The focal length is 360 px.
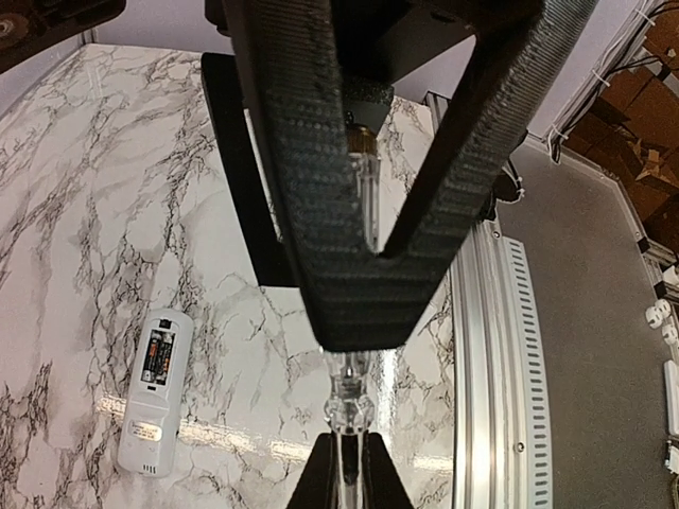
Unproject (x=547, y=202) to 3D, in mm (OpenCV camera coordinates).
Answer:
(350, -104, 550)

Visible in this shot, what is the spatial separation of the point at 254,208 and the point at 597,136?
234.0cm

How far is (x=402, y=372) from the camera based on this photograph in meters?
0.328

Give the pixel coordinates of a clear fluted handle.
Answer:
(351, 395)

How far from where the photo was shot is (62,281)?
27.9 centimetres

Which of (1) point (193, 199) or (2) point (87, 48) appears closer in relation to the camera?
(1) point (193, 199)

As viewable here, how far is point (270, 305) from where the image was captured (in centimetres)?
33.0

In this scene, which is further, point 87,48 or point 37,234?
point 87,48

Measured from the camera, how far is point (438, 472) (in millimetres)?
282

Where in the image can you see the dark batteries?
[159,355]

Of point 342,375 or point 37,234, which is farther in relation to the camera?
point 37,234

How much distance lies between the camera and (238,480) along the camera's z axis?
24.1cm

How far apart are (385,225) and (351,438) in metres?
0.351

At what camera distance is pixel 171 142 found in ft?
1.333

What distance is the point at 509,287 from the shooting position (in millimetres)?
420

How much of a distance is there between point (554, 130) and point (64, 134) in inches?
35.21

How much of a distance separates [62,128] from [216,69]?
0.471 metres

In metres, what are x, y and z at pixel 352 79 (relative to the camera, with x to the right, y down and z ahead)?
(0.002, -0.064, 0.115)

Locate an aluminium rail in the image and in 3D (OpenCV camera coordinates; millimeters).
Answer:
(483,350), at (149, 96, 363)

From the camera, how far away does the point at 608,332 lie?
1.411 feet
